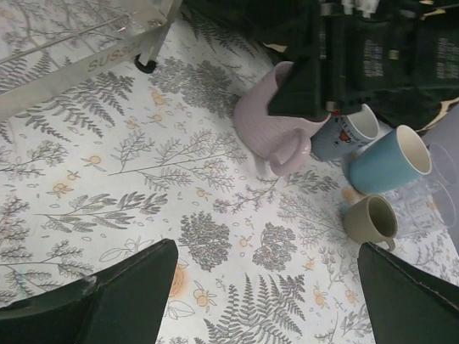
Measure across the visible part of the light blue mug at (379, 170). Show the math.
True size ~ 12.4 cm
Edges: (353, 187), (423, 143)
Size in the image = sqrt((423 - 353)**2 + (187 - 143)**2) = 83 px
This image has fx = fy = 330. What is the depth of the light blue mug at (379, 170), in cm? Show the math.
Depth = focal length * true size / size in the image = 330 * 12.4 / 83 = 49.3 cm
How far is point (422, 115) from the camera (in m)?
0.61
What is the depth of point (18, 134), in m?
0.28
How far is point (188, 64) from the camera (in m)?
0.42
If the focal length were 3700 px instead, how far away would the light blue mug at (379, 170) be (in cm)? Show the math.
Depth = focal length * true size / size in the image = 3700 * 12.4 / 83 = 552.8 cm
